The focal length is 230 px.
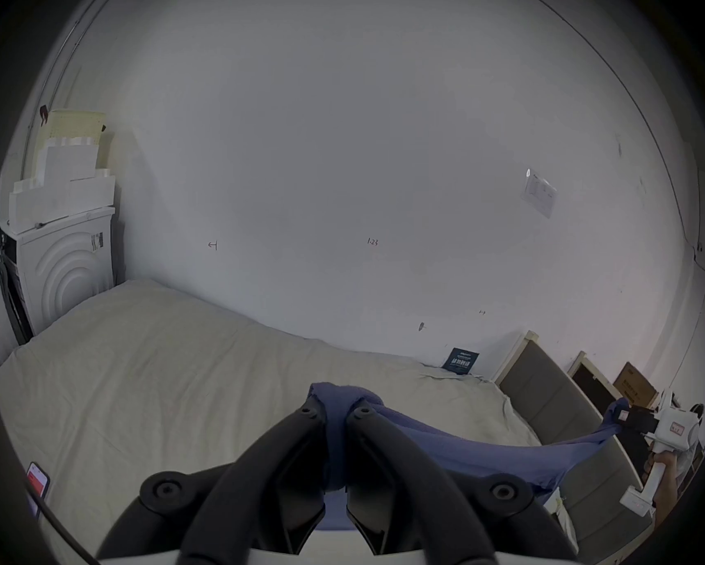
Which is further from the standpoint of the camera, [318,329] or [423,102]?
[318,329]

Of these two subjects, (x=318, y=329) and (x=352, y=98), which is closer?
(x=352, y=98)

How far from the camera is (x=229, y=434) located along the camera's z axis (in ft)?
1.42

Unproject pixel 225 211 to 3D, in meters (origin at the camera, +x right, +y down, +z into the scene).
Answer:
(-0.508, -0.296, 0.824)

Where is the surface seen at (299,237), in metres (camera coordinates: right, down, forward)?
(-0.202, -0.175, 0.870)

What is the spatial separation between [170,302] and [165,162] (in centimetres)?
64.4

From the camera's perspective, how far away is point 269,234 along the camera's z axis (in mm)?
863

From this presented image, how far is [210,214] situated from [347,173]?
22.89 inches

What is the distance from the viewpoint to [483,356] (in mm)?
1077

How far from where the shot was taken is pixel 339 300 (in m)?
0.96

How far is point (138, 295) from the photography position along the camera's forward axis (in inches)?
28.43

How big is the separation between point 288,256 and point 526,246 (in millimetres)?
1066

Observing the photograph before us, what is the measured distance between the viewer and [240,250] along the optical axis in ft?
2.89

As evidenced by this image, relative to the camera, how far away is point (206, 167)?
2.491 feet

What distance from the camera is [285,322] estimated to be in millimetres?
985

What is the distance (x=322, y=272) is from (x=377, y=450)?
0.87m

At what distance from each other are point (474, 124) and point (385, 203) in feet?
1.71

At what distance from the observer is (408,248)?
2.928 ft

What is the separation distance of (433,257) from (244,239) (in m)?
0.77

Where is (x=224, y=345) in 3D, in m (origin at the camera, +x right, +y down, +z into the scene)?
(-0.453, 0.221, 0.717)
